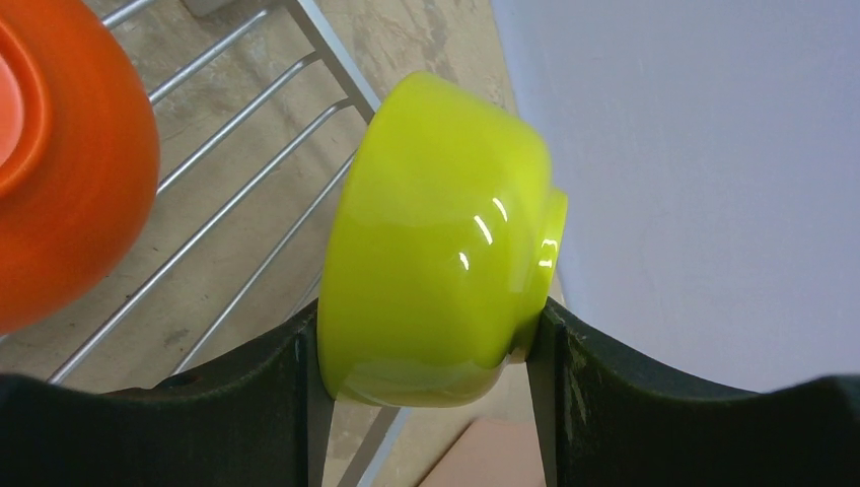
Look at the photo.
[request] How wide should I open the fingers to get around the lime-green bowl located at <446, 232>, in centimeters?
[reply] It measures about 5.8 cm.
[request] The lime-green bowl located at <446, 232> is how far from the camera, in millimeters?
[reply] 102 mm from the camera.
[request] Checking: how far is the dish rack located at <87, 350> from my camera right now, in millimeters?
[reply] It's 165 mm away.
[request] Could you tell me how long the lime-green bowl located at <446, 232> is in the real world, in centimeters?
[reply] Roughly 8.7 cm.
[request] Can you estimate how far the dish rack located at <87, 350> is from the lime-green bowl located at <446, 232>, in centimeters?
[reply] Roughly 15.5 cm in a straight line.
